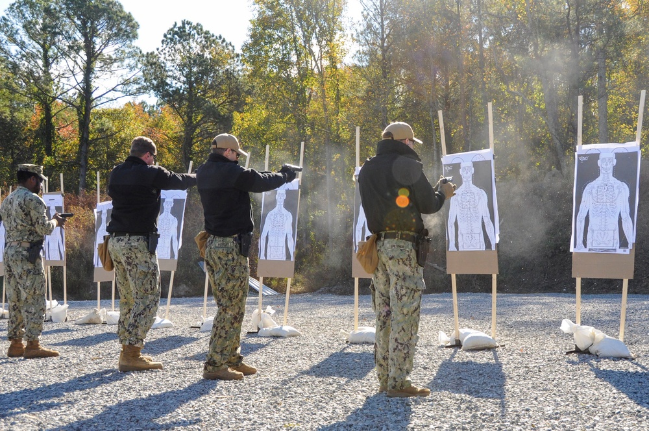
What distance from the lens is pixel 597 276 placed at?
21.1ft

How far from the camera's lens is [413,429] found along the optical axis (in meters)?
3.70

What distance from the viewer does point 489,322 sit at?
9.41 meters

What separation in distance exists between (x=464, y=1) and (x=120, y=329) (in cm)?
2105

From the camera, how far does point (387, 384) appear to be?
4.50 m

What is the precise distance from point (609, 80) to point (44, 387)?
25.0m

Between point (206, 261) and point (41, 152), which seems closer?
point (206, 261)

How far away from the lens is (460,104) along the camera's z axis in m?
23.7

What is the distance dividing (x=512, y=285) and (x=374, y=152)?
9002 mm

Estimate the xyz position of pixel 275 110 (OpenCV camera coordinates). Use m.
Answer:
(-2.06, -4.42, 25.20)

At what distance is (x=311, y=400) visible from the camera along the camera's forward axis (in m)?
4.54

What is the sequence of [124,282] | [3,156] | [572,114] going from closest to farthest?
[124,282] → [572,114] → [3,156]

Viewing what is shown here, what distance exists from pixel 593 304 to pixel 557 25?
12.5 metres

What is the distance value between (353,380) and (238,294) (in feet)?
4.10

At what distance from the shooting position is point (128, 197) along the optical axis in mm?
5594

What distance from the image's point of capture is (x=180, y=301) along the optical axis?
16.1 metres

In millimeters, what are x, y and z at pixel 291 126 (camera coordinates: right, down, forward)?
(-1418, -3832, 25875)

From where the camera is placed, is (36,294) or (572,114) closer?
(36,294)

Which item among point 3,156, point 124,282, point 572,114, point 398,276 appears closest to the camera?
point 398,276

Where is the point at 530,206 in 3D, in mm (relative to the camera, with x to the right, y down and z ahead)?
(6696, -285, 19438)

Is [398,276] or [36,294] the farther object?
[36,294]

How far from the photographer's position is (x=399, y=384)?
440cm

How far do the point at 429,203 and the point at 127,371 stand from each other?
3339 mm
